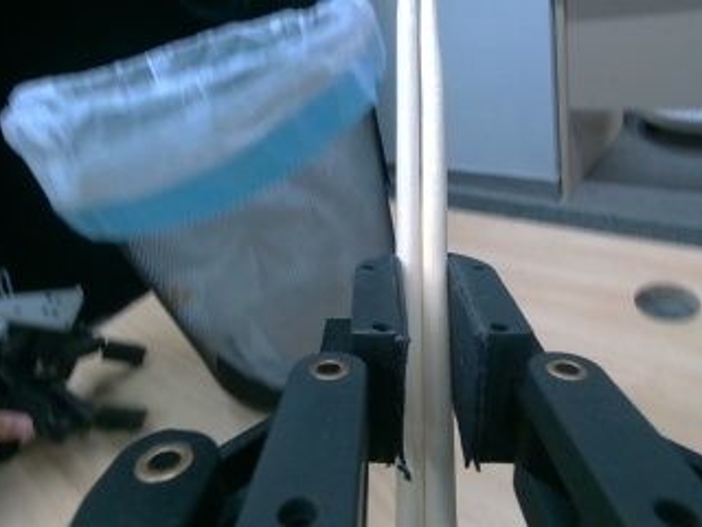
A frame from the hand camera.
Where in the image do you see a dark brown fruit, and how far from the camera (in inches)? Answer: This photo doesn't show any dark brown fruit.
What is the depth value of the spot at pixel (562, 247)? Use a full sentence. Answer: The depth of the spot at pixel (562, 247) is 19.2 in.
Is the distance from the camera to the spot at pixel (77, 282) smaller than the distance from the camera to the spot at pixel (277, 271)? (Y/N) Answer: N
